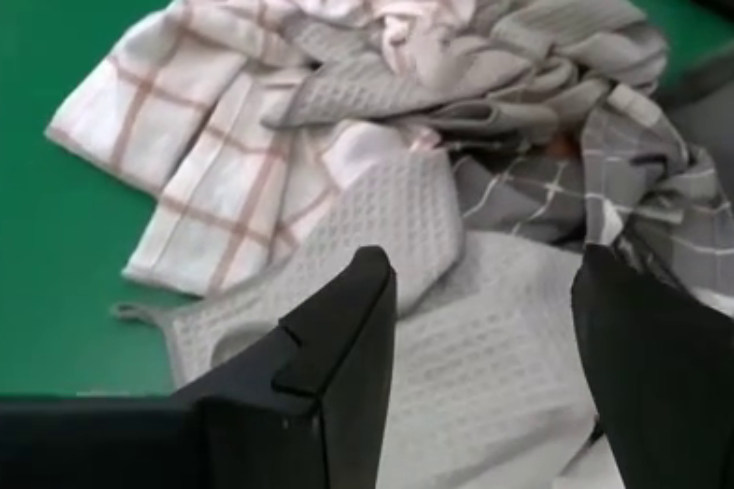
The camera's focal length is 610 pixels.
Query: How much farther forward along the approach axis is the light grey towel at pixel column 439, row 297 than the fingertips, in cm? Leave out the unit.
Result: 16
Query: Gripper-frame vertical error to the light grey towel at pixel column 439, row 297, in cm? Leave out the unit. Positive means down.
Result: 10
